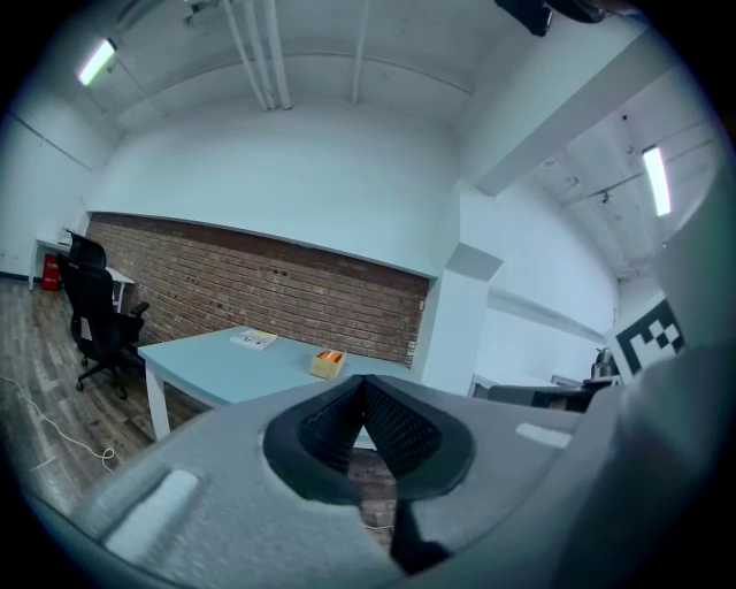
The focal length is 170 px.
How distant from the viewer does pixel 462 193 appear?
1049mm

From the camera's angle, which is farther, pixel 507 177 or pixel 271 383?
pixel 507 177

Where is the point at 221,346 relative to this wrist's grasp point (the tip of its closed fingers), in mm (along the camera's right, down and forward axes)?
(-675, 202, 544)

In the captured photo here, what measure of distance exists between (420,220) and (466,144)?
101.3 centimetres

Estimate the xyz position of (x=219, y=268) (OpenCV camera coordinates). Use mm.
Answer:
(-1144, -184, 1125)

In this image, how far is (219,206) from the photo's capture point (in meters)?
1.019

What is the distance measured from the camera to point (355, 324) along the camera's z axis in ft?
4.024

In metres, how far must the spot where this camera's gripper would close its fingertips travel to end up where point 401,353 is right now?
1.244

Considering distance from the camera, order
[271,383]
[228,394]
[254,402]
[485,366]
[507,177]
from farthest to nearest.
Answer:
1. [485,366]
2. [507,177]
3. [271,383]
4. [228,394]
5. [254,402]

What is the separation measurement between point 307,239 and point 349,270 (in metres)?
0.362

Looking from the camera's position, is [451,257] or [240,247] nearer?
[451,257]

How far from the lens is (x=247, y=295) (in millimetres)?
1144

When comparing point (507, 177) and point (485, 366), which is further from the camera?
point (485, 366)

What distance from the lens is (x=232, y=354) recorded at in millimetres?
628

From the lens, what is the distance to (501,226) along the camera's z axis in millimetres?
1070

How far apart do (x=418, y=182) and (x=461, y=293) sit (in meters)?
0.946

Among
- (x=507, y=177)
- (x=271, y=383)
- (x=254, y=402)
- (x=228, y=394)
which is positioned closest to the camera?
(x=254, y=402)

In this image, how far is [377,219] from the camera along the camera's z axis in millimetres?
1166

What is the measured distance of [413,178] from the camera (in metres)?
1.239

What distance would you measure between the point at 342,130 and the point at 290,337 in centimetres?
178.2

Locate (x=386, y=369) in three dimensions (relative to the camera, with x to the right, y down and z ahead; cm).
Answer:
(13.6, 48.0, 101.3)

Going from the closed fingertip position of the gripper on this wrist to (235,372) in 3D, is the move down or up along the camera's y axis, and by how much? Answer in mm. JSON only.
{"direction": "down", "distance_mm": 237}

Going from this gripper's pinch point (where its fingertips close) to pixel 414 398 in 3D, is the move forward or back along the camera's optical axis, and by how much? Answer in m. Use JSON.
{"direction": "back", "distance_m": 0.034}

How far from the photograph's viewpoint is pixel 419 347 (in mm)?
1216

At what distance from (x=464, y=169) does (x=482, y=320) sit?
1.304 metres

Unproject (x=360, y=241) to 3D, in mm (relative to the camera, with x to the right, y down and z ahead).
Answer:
(-29, -343, 1136)

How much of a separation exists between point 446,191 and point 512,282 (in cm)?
97.3
